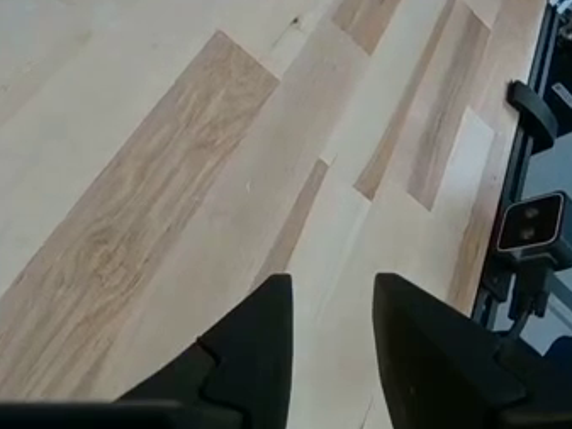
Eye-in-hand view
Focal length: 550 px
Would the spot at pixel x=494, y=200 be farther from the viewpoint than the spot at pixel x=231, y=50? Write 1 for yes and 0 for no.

1

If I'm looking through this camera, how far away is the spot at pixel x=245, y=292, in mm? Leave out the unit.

273

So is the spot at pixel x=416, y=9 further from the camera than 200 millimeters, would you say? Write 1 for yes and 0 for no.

1

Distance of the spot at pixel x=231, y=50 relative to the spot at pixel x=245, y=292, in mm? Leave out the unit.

139

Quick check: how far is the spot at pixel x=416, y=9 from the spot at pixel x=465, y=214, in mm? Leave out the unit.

167

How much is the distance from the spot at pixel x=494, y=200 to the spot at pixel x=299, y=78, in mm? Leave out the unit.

178

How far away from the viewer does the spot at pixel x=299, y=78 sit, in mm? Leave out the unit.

336

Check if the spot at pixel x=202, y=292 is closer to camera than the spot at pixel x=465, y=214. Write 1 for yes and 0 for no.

1

